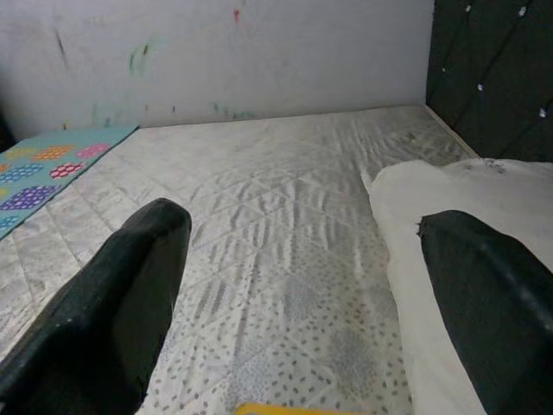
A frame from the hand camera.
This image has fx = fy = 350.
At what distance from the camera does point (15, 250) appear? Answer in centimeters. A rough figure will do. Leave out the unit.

84

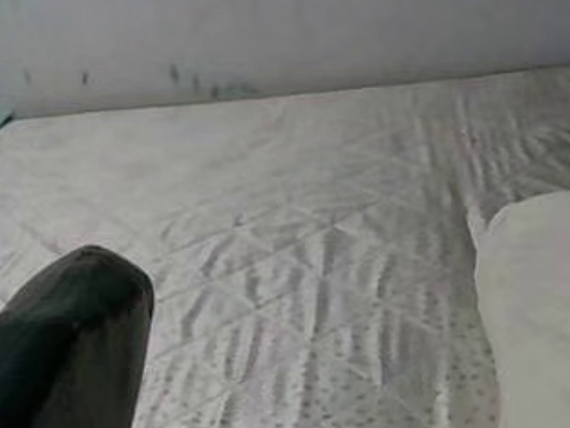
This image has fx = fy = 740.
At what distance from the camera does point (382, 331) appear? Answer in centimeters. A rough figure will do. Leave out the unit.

75

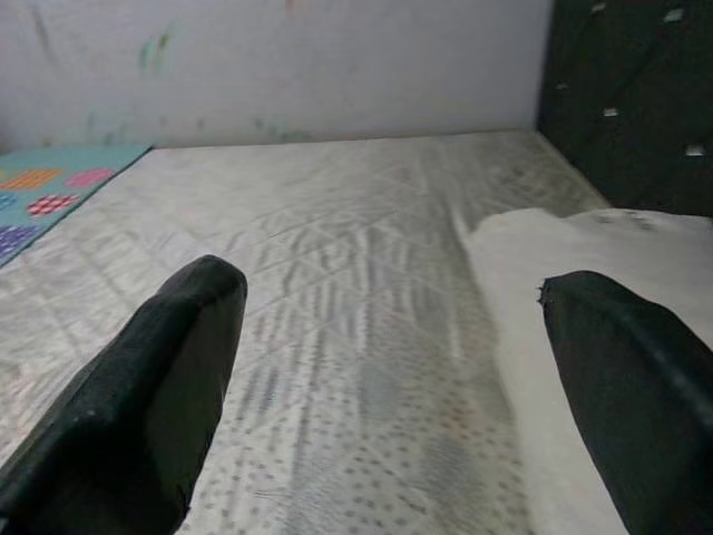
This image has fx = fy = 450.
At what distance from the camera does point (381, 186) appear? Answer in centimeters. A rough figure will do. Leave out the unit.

110

